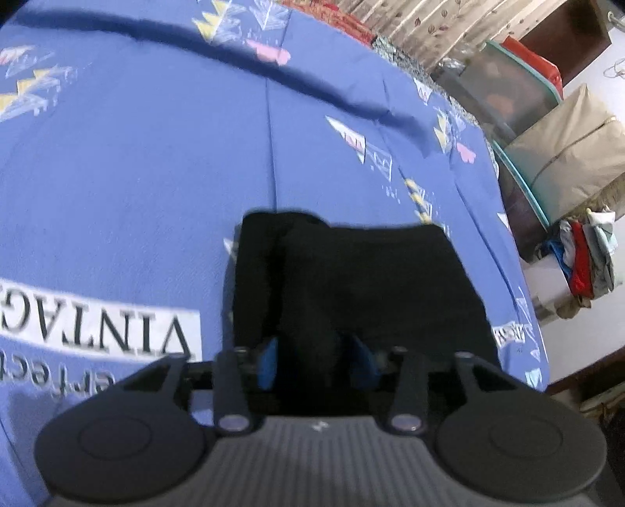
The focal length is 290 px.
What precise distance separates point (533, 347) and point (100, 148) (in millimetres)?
728

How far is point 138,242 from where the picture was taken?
0.173 metres

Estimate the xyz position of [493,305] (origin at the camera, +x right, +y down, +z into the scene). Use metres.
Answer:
(0.297, 0.064, 0.433)

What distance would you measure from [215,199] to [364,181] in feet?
0.744

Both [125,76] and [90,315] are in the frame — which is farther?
[125,76]

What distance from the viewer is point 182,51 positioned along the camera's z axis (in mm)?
327

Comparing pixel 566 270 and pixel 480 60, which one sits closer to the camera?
pixel 566 270

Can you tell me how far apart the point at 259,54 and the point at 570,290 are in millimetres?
925

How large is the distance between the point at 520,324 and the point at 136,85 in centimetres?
71.9

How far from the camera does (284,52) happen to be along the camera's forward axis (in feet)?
1.322

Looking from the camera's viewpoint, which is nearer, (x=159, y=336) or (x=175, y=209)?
(x=159, y=336)

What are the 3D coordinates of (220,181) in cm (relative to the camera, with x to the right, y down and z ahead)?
(-9.1, -7.9, 24.7)

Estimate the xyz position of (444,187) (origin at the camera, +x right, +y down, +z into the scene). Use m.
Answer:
(0.281, -0.184, 0.599)

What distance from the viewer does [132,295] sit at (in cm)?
15.5

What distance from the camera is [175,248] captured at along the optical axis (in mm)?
189

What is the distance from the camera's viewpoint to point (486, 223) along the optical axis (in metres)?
0.627

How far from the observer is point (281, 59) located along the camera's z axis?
0.401 meters

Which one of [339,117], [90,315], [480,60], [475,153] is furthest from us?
[480,60]

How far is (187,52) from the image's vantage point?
0.334m

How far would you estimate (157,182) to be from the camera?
205 millimetres

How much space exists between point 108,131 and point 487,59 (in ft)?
4.869

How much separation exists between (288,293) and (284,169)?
0.195 meters

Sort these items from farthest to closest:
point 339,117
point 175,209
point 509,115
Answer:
point 509,115 > point 339,117 > point 175,209
